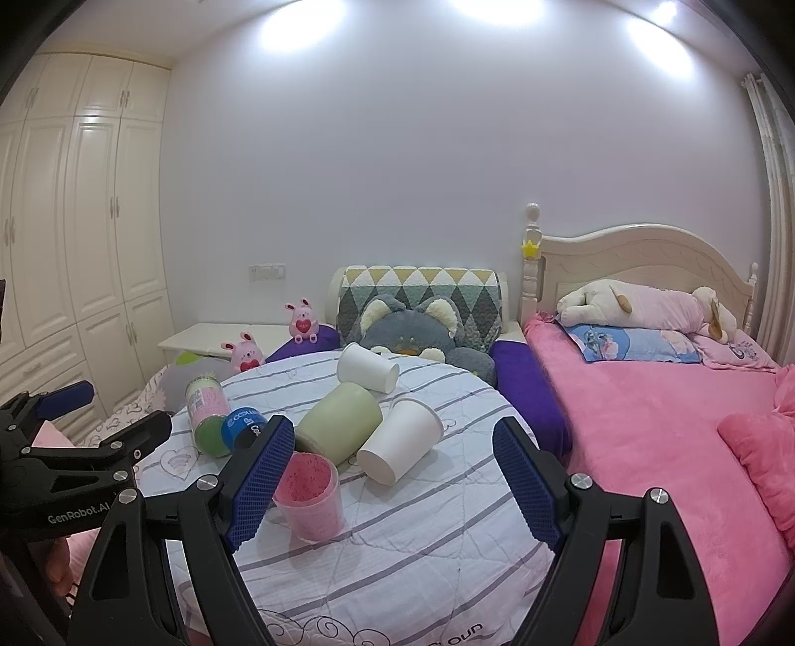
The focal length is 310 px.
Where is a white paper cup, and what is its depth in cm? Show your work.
Location: (412, 427)
Endpoints: (378, 425), (421, 458)
Size in the image = √((421 − 378)² + (458 − 425)²) = 54 px
True size ≈ 5.9 cm
Distance = focal length × true size ÷ size in the image = 310 × 5.9 ÷ 54 = 33.9 cm
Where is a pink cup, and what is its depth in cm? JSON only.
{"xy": [304, 487], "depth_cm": 27.1}
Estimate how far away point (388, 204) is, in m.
1.255
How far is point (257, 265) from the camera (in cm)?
150.2
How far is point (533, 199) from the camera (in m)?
1.105
